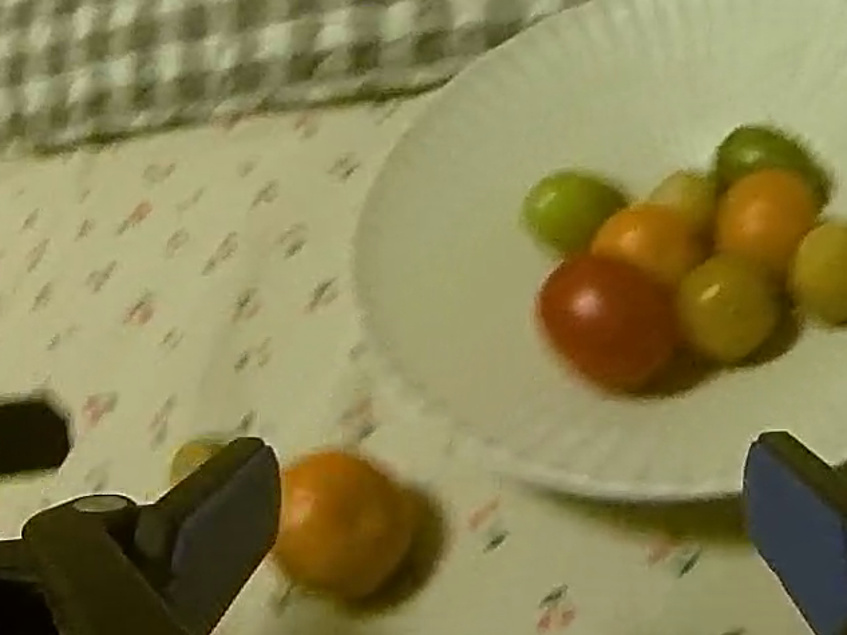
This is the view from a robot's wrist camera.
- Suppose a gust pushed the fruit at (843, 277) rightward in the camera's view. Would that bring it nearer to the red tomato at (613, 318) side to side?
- No
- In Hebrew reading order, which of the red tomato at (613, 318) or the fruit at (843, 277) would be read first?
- The fruit
